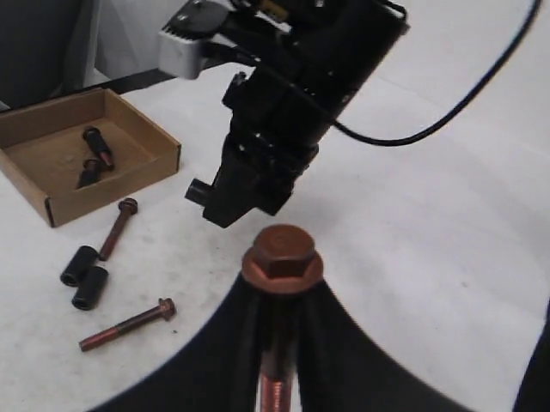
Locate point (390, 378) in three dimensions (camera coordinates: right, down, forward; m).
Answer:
(0.018, 0.031, 0.068)

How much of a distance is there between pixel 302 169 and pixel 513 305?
0.30 metres

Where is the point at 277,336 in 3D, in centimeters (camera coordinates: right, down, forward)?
(0.0, 3.6, 10.3)

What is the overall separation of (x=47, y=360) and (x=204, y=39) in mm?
255

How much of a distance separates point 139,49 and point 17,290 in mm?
986

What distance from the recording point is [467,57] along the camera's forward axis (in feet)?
2.27

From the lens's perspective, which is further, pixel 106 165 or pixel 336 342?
pixel 106 165

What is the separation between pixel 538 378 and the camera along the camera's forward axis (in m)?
0.37

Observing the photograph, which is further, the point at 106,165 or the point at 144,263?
the point at 106,165

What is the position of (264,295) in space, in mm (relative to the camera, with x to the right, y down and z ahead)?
(-3, 25, 96)

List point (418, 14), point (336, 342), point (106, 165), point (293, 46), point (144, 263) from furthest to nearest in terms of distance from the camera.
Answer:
1. point (418, 14)
2. point (106, 165)
3. point (144, 263)
4. point (293, 46)
5. point (336, 342)

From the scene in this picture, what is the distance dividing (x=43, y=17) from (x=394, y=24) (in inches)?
30.09

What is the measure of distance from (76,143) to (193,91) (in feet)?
0.66

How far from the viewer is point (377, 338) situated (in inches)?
14.77

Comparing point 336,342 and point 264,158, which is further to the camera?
point 264,158

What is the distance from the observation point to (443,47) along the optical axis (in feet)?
2.32

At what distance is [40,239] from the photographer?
0.39 meters

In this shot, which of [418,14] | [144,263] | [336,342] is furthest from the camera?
[418,14]

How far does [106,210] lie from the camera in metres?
0.43

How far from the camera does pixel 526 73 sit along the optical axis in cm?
64.8

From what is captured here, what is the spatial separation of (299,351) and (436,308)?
351 mm

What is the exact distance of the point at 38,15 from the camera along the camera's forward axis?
2.517ft

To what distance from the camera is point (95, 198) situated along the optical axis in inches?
16.87
